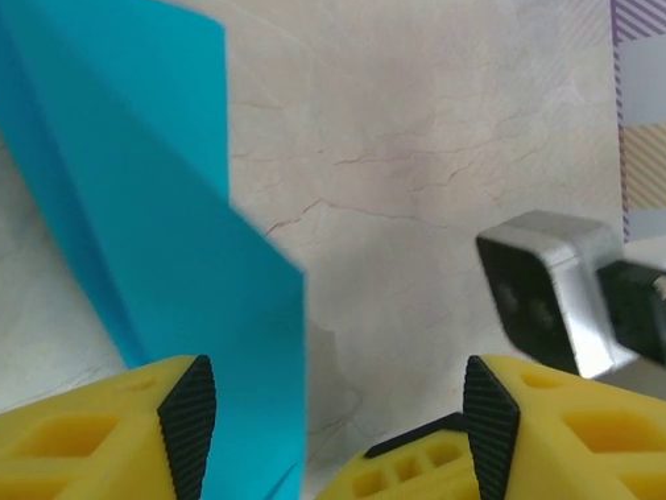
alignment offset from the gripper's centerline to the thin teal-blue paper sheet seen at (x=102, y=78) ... Left 5.9 cm / up 4.0 cm.
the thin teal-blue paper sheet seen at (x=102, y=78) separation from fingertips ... 9.4 cm.
